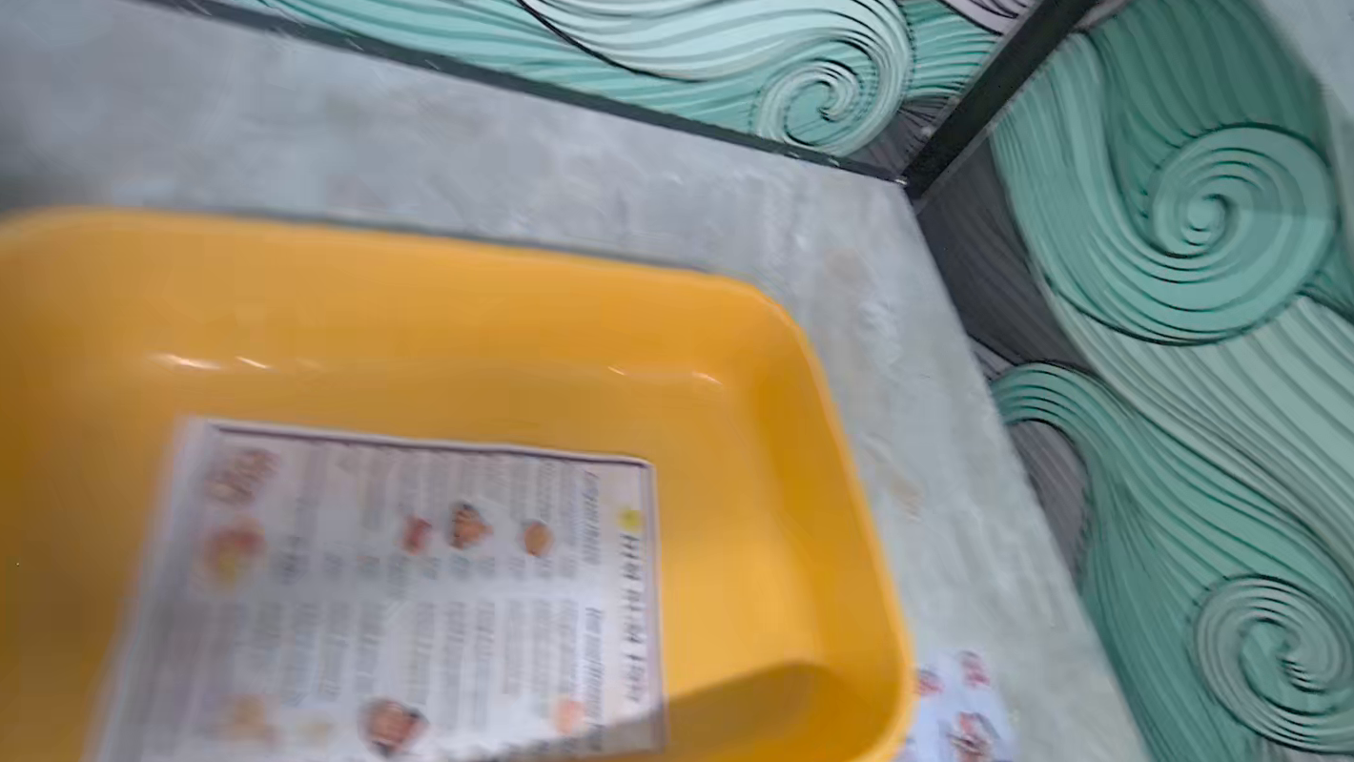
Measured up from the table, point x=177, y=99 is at 0.0cm.
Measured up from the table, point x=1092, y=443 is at 3.5cm.
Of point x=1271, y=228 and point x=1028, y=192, point x=1271, y=228 is higher.
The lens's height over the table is 32.1cm.
